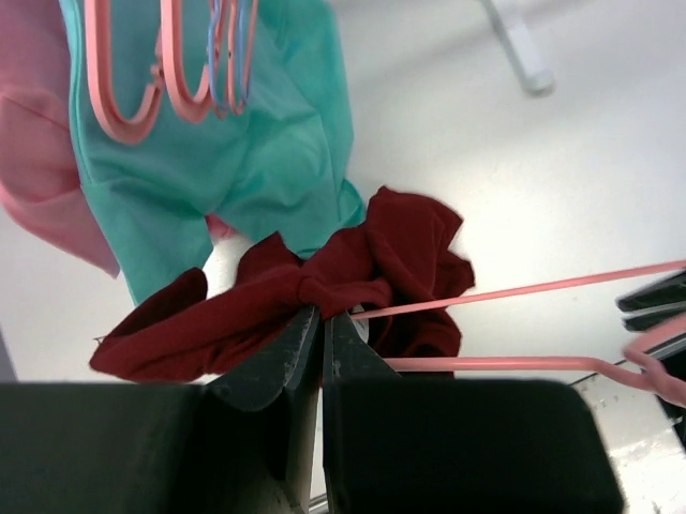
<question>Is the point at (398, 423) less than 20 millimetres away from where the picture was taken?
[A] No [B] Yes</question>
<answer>[A]</answer>
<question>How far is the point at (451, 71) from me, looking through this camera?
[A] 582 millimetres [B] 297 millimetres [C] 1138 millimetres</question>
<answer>[A]</answer>
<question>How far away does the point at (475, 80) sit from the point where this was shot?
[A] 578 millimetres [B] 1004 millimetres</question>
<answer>[A]</answer>
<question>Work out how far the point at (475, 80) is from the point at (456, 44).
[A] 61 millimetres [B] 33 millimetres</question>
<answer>[A]</answer>
